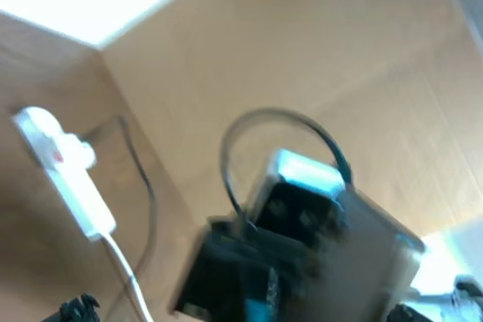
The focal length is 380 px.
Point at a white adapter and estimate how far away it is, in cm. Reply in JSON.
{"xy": [66, 155], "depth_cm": 52.9}
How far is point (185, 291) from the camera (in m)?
0.241
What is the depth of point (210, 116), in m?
0.934
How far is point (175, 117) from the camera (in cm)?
95.2
